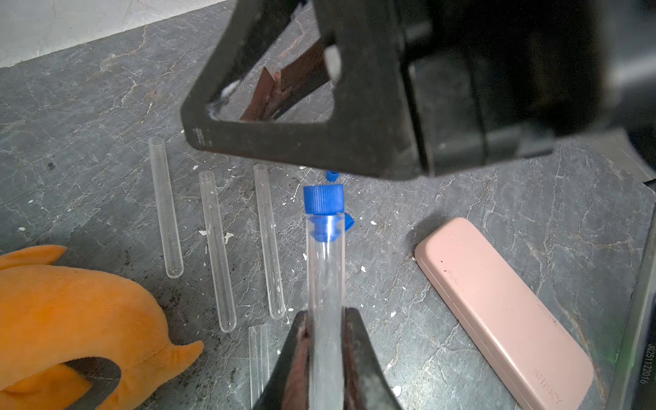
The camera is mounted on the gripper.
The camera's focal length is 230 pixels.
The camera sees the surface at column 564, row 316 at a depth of 24.5 cm.
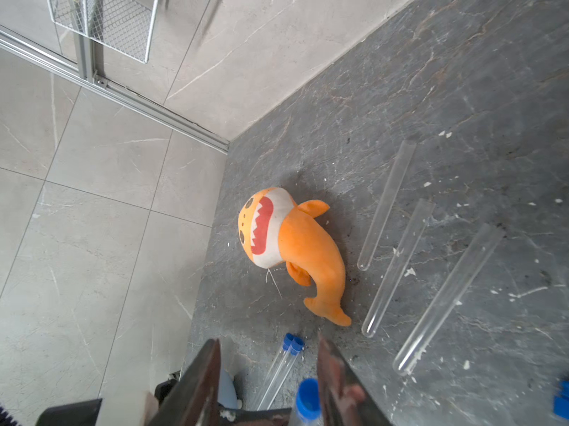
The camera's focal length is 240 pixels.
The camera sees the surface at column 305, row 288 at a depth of 36.6 cm.
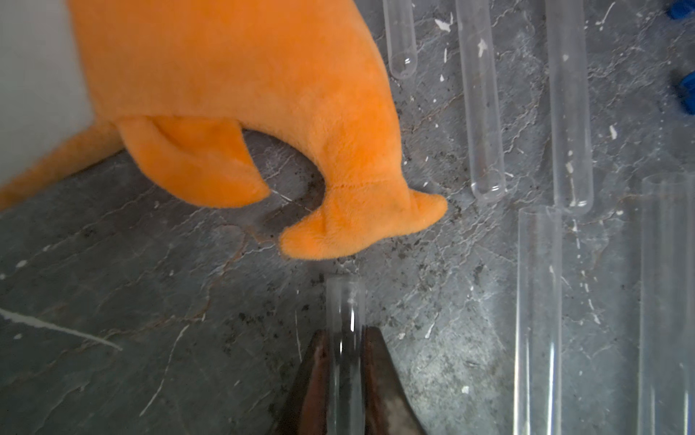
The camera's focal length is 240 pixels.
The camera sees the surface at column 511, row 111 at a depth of 12.5 cm.
